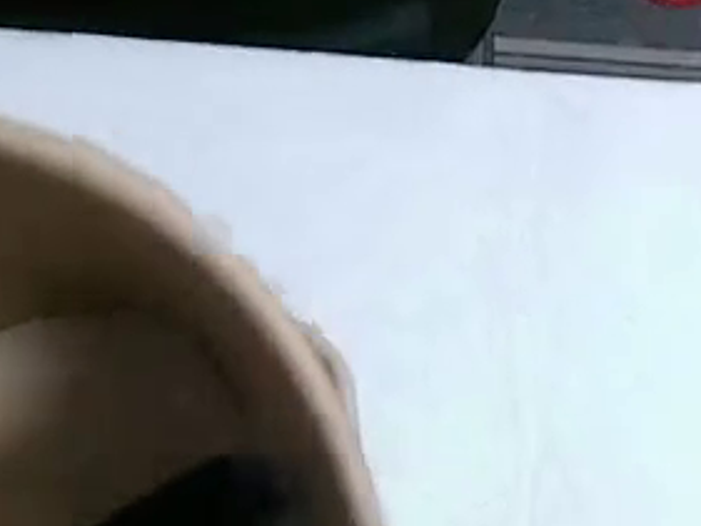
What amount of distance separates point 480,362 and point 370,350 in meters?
0.033

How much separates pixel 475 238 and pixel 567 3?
3.448 feet

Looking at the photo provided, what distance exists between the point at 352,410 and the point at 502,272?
65mm

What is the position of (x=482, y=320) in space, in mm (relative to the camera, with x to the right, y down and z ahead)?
(40, 17, 341)

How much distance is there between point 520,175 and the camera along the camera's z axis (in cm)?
36.2

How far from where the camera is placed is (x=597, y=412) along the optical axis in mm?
331

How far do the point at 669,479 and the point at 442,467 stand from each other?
0.066 metres

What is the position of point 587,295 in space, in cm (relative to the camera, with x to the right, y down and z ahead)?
(7.3, 1.0, 34.7)

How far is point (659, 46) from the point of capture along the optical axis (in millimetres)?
1322

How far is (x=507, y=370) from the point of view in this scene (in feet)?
1.100

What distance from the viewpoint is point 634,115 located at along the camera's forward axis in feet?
1.224

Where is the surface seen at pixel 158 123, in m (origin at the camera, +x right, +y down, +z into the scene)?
(-0.062, -0.045, 0.363)

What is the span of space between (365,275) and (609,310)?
76mm

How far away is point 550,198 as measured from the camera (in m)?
0.360

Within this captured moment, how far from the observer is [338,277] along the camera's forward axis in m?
0.344

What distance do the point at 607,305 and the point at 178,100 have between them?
0.151 meters

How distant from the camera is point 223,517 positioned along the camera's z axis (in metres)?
0.118

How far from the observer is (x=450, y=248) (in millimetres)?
350
